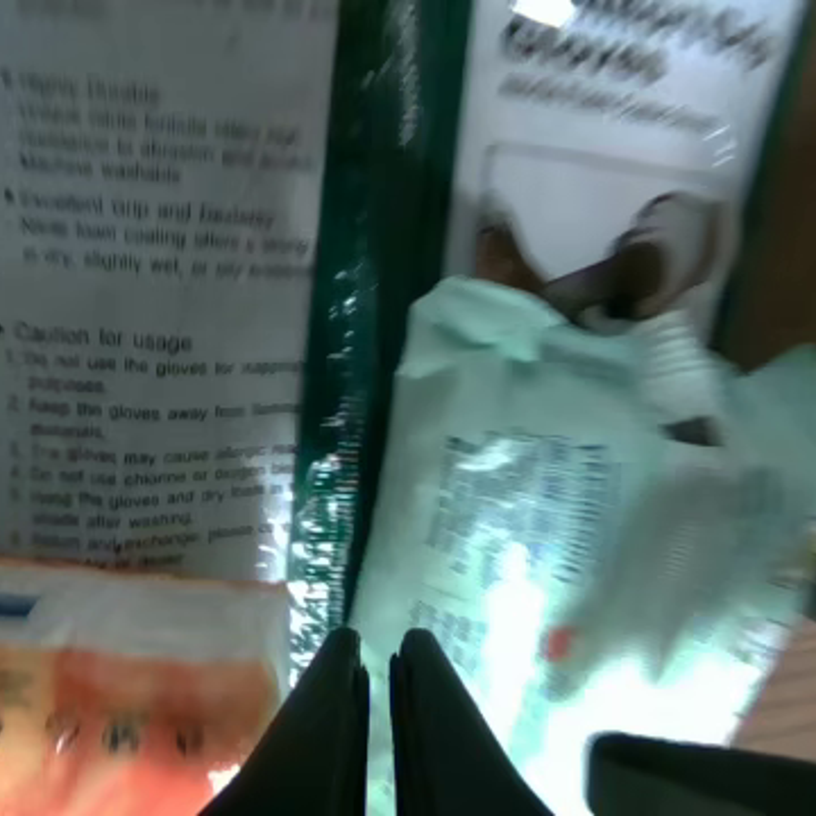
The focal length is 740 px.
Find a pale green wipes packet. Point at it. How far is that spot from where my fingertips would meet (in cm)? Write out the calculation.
Where the fingertips would meet: at (363, 670), depth: about 9.5 cm
Pale green wipes packet: at (617, 477), depth: about 10.2 cm
Ahead = object depth - fingertip depth = 10.2 - 9.5 = 0.7 cm
Right of the fingertips: about 3.5 cm
Down from the fingertips: about -2.4 cm
Total distance = sqrt(ahead^2 + right^2 + down^2) = sqrt(0.7^2 + 3.5^2 + (-2.4)^2) = 4.3 cm
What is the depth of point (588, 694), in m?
0.111
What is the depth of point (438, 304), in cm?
10.0
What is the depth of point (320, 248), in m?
0.110
